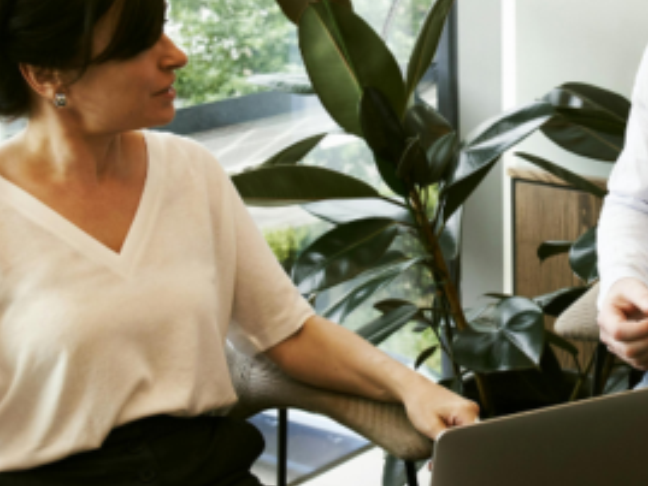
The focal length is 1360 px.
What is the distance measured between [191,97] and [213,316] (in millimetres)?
1300

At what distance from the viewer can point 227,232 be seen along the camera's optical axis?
1889 millimetres

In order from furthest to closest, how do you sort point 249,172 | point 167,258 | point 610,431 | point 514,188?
point 514,188 > point 249,172 > point 167,258 > point 610,431

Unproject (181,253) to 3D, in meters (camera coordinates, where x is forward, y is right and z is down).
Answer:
(1.82, -0.18, 0.01)

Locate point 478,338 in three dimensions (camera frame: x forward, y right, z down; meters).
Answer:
(2.52, 0.29, 0.18)

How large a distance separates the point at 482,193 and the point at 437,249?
922mm

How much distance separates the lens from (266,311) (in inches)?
75.6

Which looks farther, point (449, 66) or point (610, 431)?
point (449, 66)

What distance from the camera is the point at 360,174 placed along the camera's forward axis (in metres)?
3.54

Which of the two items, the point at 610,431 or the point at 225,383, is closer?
the point at 610,431

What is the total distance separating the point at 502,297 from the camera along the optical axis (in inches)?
109

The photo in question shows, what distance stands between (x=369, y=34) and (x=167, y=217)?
0.89 m

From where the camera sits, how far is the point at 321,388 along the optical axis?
1.88 meters

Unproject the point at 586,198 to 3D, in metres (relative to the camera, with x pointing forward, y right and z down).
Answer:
(3.27, 0.64, -0.11)

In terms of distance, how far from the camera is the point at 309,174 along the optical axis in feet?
8.63

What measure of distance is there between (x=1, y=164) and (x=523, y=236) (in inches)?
76.6

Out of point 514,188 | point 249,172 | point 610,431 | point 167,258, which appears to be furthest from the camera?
point 514,188

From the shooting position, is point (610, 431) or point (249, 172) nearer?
point (610, 431)

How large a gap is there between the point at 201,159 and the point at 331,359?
12.8 inches

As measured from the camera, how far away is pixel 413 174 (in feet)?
8.75

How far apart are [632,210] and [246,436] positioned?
74cm

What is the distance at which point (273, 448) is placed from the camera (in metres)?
3.51

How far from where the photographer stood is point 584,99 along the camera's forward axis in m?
2.79
